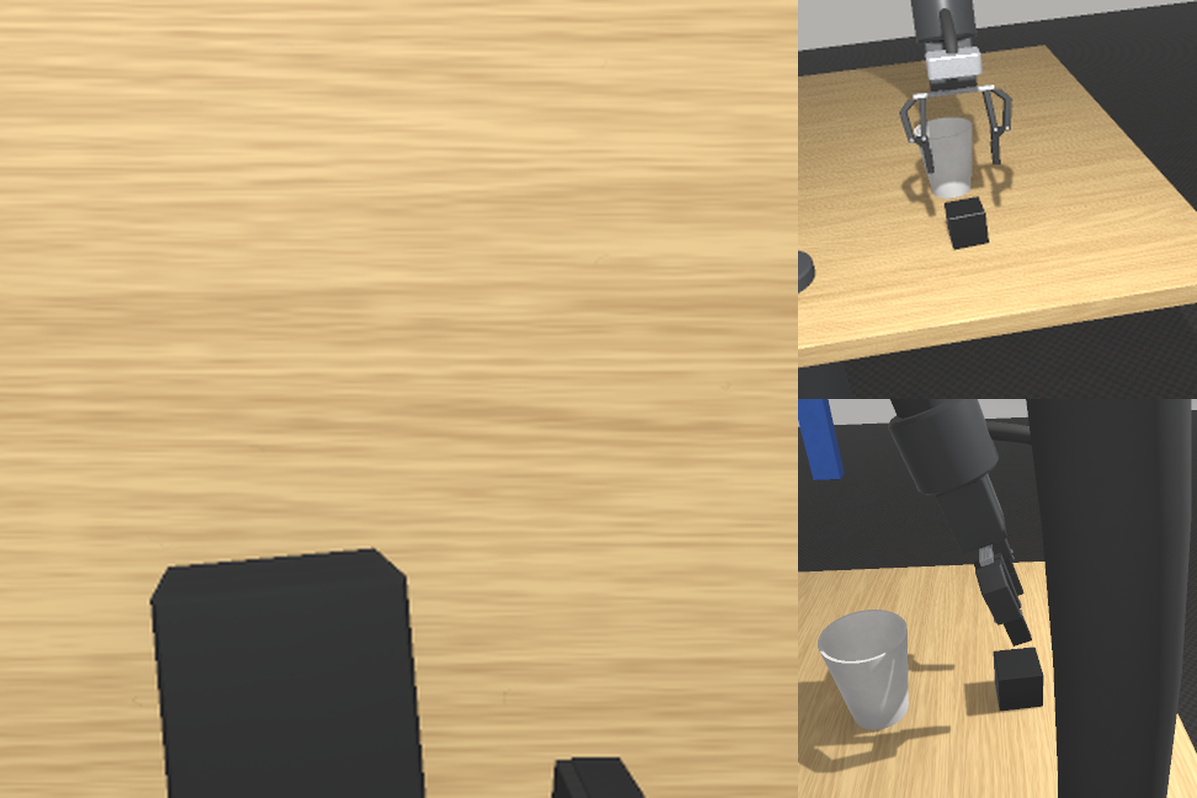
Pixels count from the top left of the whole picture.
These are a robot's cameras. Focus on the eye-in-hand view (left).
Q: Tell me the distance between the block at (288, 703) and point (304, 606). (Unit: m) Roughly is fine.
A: 0.02 metres
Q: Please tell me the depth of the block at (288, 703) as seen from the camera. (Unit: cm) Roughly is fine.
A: 19 centimetres
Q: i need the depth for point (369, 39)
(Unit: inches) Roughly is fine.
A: 10 inches
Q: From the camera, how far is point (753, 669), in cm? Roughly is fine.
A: 25 centimetres
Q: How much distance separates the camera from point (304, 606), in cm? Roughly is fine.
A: 19 centimetres
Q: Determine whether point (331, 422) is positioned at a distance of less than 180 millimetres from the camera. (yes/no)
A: No
